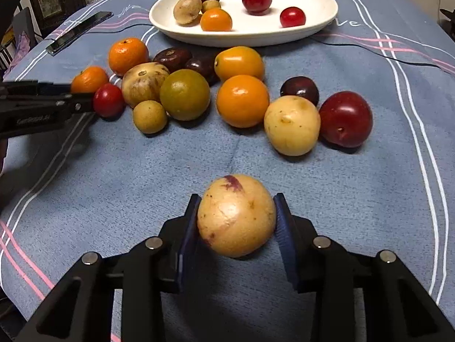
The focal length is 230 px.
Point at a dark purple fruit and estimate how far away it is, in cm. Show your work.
Position in the image: (301, 86)
Edge pixels: (283, 83), (319, 94)
Size in pixels = sqrt((319 - 283)**2 + (94 - 83)**2) = 38 px
Actual size ~ 2.8 cm
Depth = focal length * actual size / size in pixels = 230 * 2.8 / 38 = 16.9 cm
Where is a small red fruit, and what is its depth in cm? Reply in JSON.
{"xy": [108, 101], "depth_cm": 16.8}
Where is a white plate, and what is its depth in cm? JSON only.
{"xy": [265, 34], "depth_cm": 18.8}
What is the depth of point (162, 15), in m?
0.264
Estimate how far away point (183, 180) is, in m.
0.140
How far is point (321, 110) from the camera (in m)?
0.142
